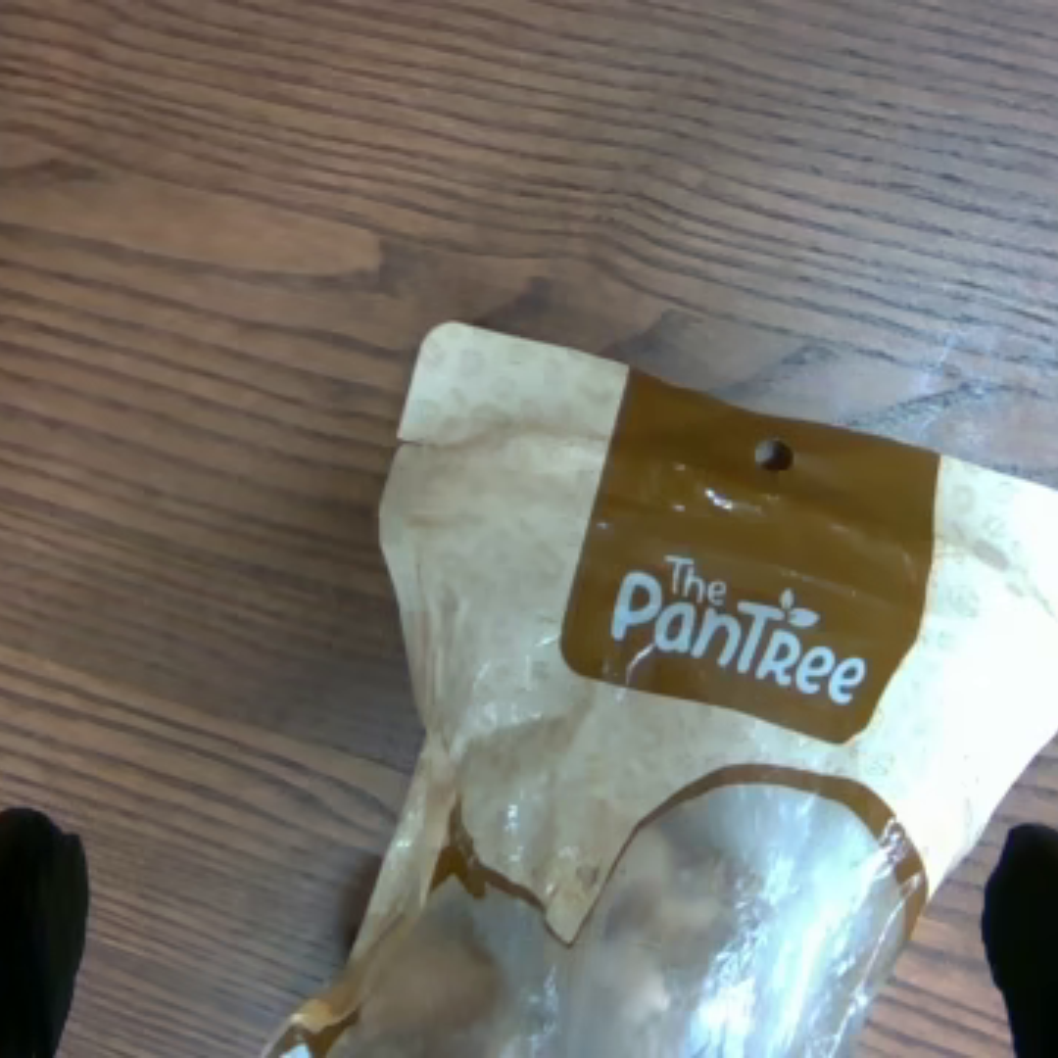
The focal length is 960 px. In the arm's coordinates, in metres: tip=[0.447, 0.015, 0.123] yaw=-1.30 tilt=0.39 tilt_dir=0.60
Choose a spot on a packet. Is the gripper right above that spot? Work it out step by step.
Packet: at (750, 612)
Where the gripper would land: (579, 668)
Offset right in the picture: about 0.032 m
Offset up in the picture: about 0.011 m
Picture right, in the arm's axes = (cos(yaw), sin(yaw)) = (cos(-1.30), sin(-1.30)) = (0.267, -0.964)
Picture up, in the arm's axes = (-sin(yaw), cos(yaw)) = (0.964, 0.267)
Move = offset right * picture right + offset up * picture up = 0.032 * (0.267, -0.964) + 0.011 * (0.964, 0.267) = (0.019, -0.028) m
New position = tip + move = (0.447, 0.015) + (0.019, -0.028) = (0.466, -0.013) m
Distance to move = sqrt(0.019^2 + (-0.028)^2) = 0.034 m
Lined up (within 0.02 m)? 0.034 >= 0.02, so no
